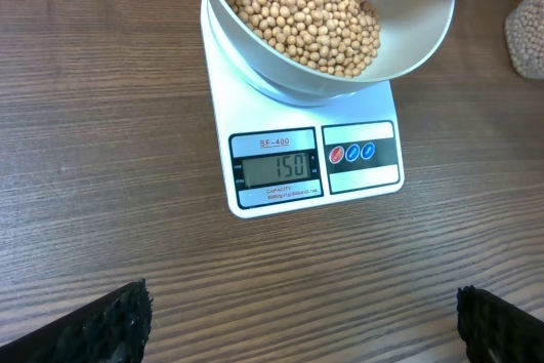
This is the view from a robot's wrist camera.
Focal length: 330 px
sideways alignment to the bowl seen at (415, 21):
3.0 inches to the right.
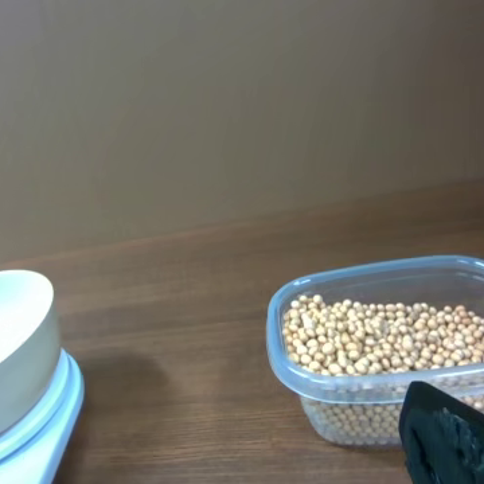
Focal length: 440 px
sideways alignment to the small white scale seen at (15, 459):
4.9 inches to the left.
